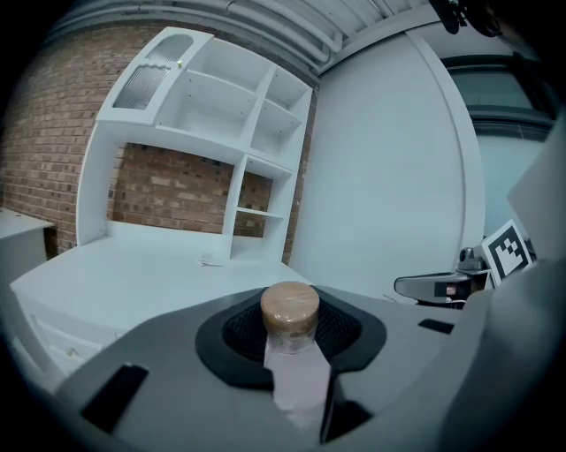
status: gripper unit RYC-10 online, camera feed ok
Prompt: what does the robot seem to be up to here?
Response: it seems to be picking up or moving a small container, maybe to set it down on the white furniture.

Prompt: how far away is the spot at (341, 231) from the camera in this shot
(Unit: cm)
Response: About 78.6 centimetres.

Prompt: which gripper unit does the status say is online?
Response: unit RYC-10

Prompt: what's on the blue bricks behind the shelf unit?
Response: the bricks behind the shelf unit aren't blue, they're reddish brown.

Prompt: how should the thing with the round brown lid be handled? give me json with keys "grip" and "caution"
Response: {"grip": "hold it gently around the body, below the lid", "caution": "keep it upright and don't squeeze hard, it might be breakable"}

